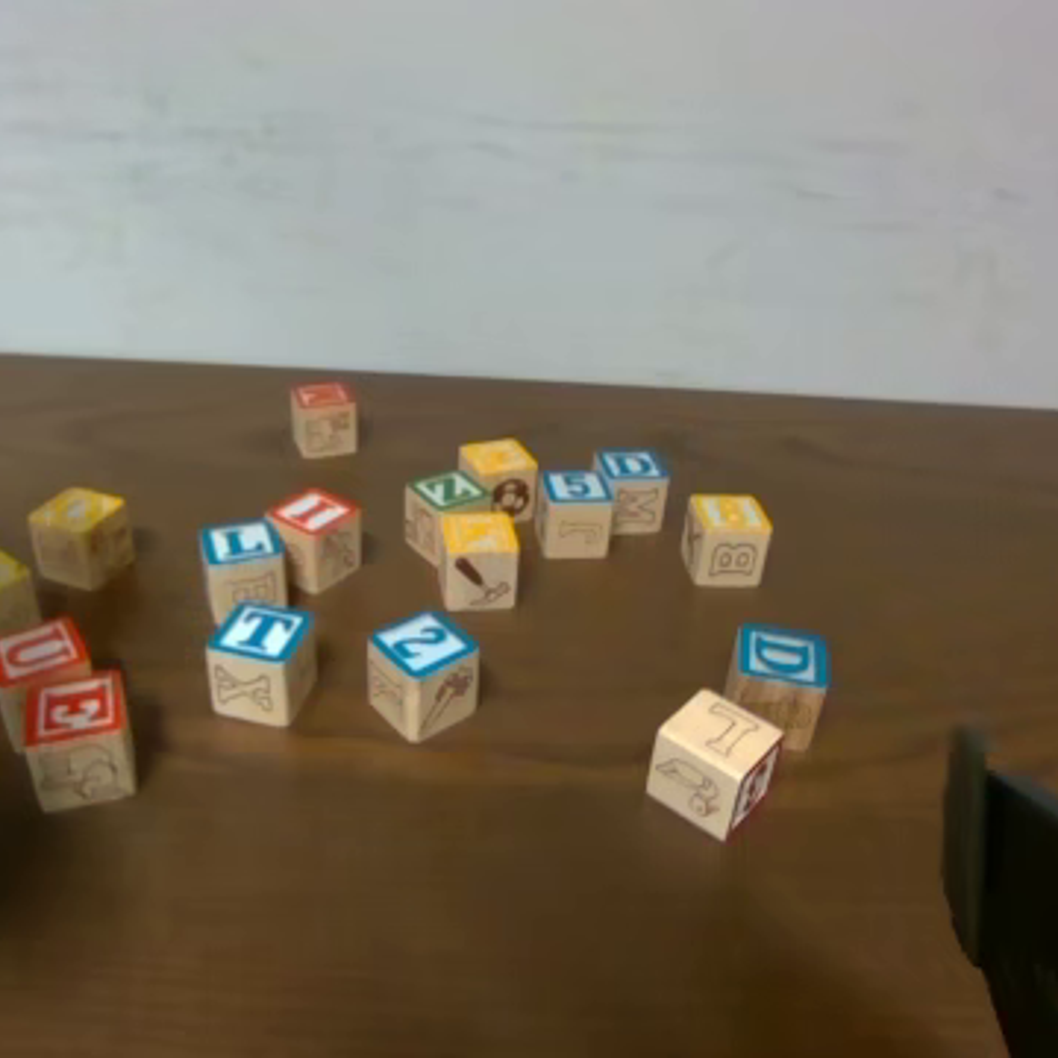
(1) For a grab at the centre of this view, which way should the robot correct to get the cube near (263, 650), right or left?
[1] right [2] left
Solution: 2
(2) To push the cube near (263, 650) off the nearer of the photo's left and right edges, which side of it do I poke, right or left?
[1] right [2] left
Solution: 1
